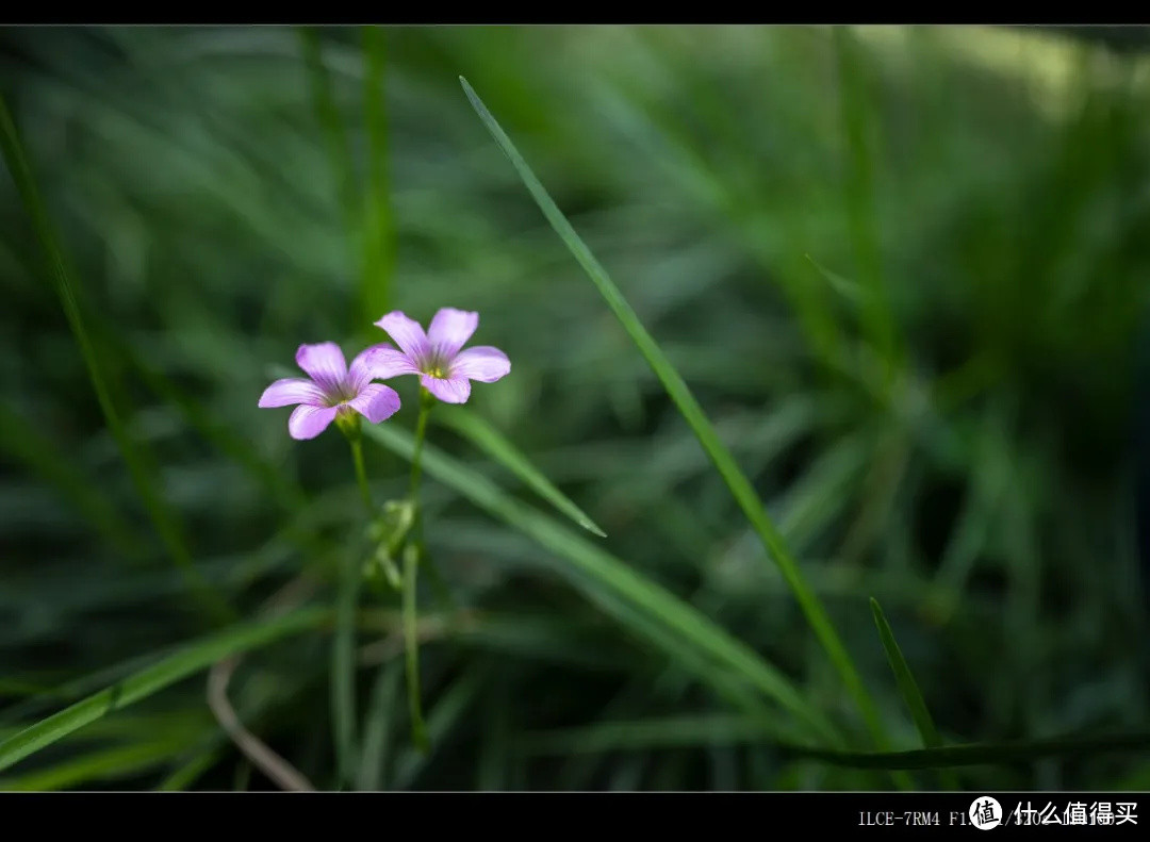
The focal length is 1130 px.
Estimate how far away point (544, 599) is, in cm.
17.8
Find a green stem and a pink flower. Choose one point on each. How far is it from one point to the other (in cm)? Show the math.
Green stem: at (411, 583), depth ≈ 13.2 cm
Pink flower: at (437, 355), depth ≈ 13.1 cm
Difference across the image ≈ 2.7 cm
Depth difference = 13.2 - 13.1 = 0.1 cm
Distance = √(difference across the image² + depth difference²) = √(2.7² + 0.1²) = 2.7 cm
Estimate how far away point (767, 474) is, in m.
0.200
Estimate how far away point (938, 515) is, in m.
0.197
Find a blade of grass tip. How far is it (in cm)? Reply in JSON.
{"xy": [694, 423], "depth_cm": 12.6}
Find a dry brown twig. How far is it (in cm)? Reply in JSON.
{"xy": [230, 714], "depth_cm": 15.2}
